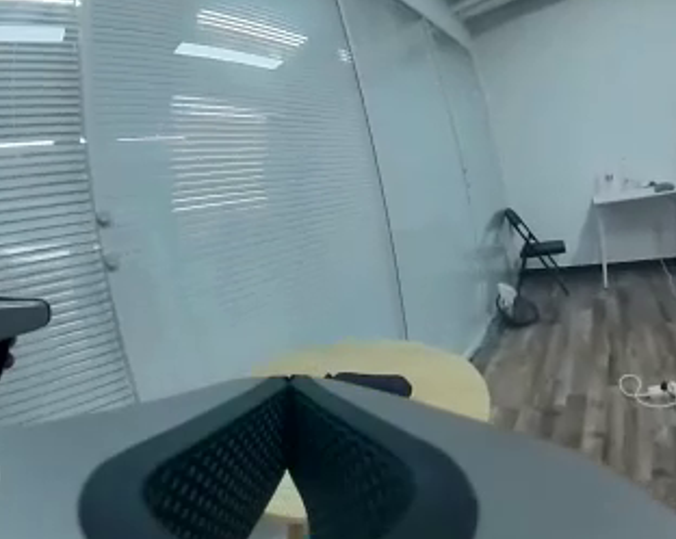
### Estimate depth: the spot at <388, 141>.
153 centimetres.

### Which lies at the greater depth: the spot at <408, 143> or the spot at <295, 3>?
The spot at <408, 143>.

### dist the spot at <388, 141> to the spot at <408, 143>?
19 centimetres.

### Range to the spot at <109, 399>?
66 centimetres.

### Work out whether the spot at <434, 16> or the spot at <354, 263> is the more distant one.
The spot at <434, 16>.

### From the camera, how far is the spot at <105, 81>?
61 centimetres.

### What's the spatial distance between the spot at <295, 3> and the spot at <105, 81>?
92 centimetres.

